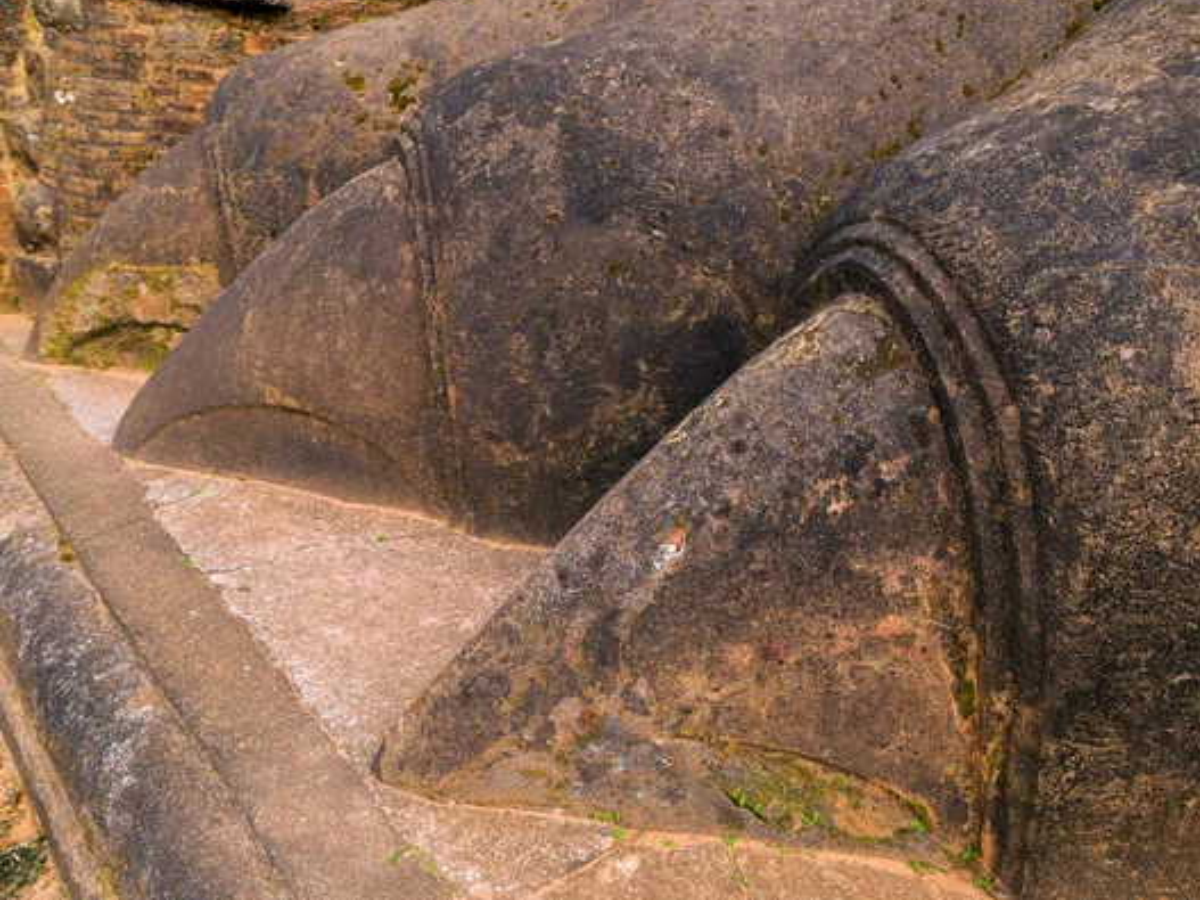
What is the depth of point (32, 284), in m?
6.148
